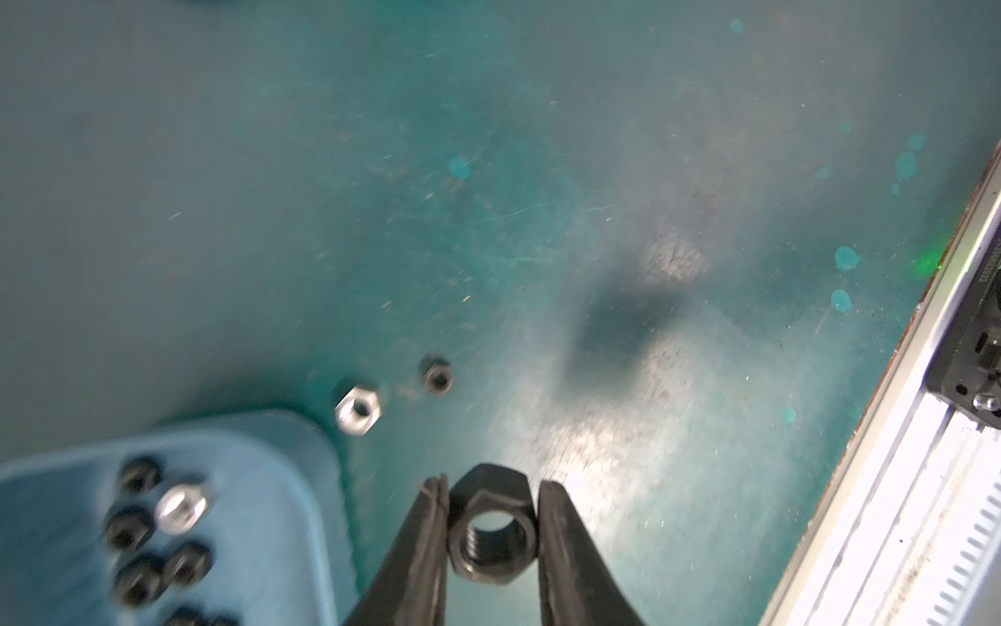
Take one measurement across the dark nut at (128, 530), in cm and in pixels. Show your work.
Real size ≈ 2.2 cm
Edge pixels: (119, 512), (137, 548)
Size in pixels = sqrt((137 - 119)^2 + (548 - 512)^2) = 40 px
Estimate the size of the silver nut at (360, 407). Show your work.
Real size ≈ 3.0 cm
Edge pixels: (341, 430), (375, 392)
Size in pixels = sqrt((375 - 341)^2 + (430 - 392)^2) = 51 px
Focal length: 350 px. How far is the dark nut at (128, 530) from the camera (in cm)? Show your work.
Distance from the camera = focal length * real size / size in pixels = 350 * 2.2 / 40 = 19.3 cm
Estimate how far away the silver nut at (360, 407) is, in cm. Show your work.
Distance from the camera = focal length * real size / size in pixels = 350 * 3.0 / 51 = 20.6 cm
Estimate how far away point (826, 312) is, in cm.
25.0
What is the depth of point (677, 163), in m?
0.234
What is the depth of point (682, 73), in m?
0.231
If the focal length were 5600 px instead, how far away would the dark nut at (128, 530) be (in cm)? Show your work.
Distance from the camera = focal length * real size / size in pixels = 5600 * 2.2 / 40 = 308.0 cm
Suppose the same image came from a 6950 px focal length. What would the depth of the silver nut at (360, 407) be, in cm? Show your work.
Distance from the camera = focal length * real size / size in pixels = 6950 * 3.0 / 51 = 408.8 cm
